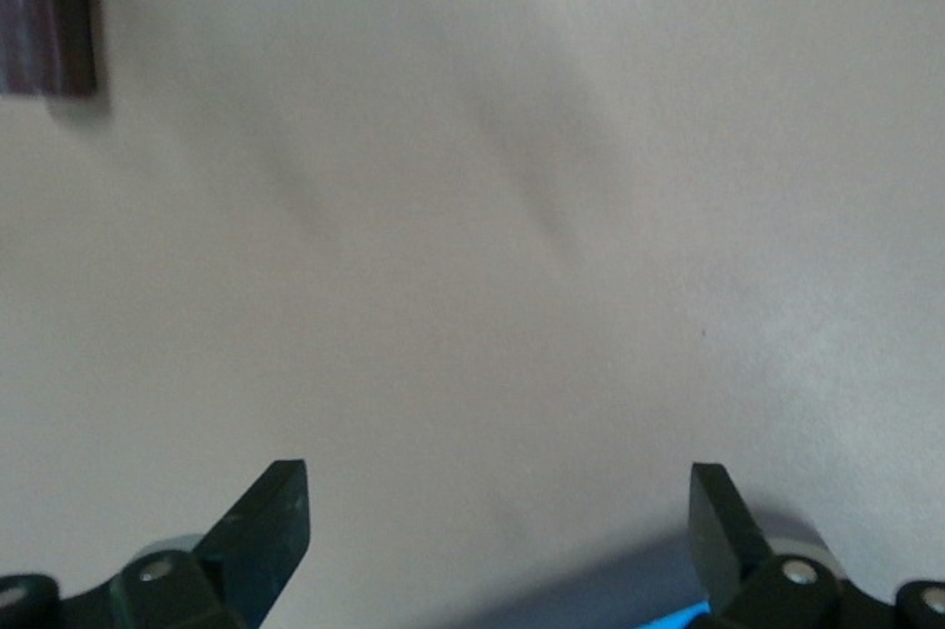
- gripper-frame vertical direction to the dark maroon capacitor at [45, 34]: Up
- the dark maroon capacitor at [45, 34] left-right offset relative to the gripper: Left by 17 centimeters
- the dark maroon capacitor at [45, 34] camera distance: 24 centimeters
